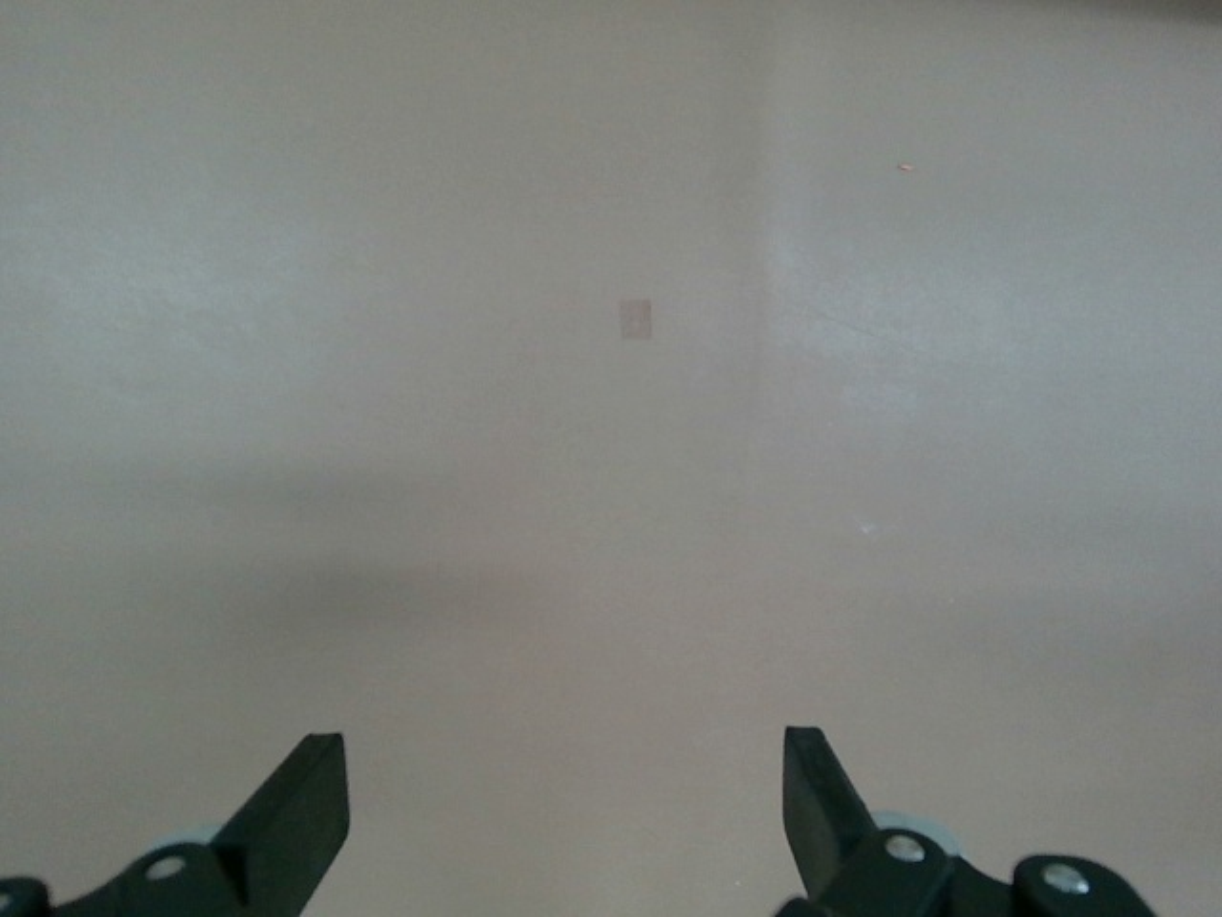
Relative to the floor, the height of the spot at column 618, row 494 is 0cm.
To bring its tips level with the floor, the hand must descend 42cm.
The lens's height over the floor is 57cm.
